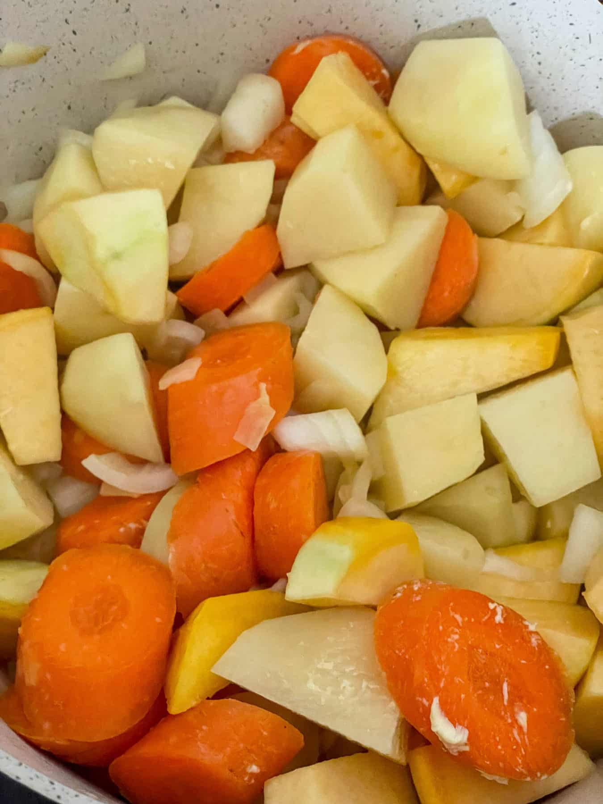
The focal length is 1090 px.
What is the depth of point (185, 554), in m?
0.21
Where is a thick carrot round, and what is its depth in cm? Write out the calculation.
Location: (476, 680)
Endpoints: (391, 600), (561, 762)
Apparent span = √((561 - 391)² + (762 - 600)²) = 235 px
Physical span ≈ 4.1 cm
Distance = focal length × physical span / apparent span = 1090 × 4.1 / 235 = 19.0 cm
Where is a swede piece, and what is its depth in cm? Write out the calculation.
Location: (321, 675)
Endpoints: (244, 632), (407, 725)
Apparent span = √((407 - 244)² + (725 - 632)²) = 188 px
Physical span ≈ 3.4 cm
Distance = focal length × physical span / apparent span = 1090 × 3.4 / 188 = 19.7 cm
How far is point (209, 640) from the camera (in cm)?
20.0
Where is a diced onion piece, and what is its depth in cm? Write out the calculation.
Location: (542, 176)
Endpoints: (537, 112), (540, 223)
Apparent span = √((540 - 537)² + (223 - 112)²) = 111 px
Physical span ≈ 2.4 cm
Distance = focal length × physical span / apparent span = 1090 × 2.4 / 111 = 23.6 cm
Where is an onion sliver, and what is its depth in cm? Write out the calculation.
Location: (130, 474)
Endpoints: (82, 463), (176, 482)
Apparent span = √((176 - 82)² + (482 - 463)²) = 96 px
Physical span ≈ 2.0 cm
Distance = focal length × physical span / apparent span = 1090 × 2.0 / 96 = 22.7 cm
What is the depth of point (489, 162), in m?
0.23
